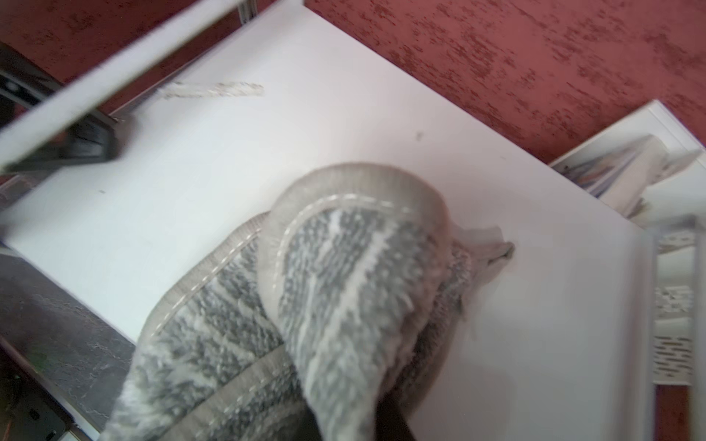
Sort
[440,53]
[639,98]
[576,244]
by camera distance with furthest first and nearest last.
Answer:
[440,53]
[639,98]
[576,244]

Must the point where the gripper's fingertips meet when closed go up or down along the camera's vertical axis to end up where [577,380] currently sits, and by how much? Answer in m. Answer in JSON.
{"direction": "down", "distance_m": 0.025}

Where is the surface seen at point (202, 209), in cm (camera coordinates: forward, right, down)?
(11.6, -6.9, -0.3)

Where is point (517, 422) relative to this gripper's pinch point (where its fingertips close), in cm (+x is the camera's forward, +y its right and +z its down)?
(1.6, 7.5, 3.6)

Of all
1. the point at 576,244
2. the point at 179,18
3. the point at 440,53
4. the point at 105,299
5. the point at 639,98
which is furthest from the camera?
the point at 440,53

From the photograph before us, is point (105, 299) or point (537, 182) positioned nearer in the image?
point (105, 299)

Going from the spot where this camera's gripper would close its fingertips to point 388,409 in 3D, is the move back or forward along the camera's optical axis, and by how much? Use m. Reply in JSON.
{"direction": "back", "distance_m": 0.034}

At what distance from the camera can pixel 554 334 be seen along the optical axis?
0.127 metres

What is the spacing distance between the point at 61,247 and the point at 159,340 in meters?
0.063

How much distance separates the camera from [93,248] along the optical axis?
0.338 ft

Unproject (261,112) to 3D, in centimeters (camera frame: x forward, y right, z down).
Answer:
(14.0, -4.9, -5.5)

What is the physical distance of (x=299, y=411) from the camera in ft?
0.250

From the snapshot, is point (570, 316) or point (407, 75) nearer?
point (570, 316)

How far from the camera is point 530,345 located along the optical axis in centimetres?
12.3

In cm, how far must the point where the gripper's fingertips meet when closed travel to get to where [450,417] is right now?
5.5

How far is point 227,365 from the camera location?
8.4 cm

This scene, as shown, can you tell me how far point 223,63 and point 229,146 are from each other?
2.14 inches

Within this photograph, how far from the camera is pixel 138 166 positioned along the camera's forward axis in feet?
0.385

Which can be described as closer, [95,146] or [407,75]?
[95,146]

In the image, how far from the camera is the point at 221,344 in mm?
86

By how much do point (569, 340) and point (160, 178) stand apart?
0.218 meters

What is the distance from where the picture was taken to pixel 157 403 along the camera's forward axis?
77 mm

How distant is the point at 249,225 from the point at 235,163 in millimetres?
39

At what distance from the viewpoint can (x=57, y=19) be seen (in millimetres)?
395

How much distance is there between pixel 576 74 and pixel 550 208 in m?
0.361

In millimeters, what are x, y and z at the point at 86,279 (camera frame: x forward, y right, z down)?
(99, -105, 24)

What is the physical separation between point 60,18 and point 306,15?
0.517 m
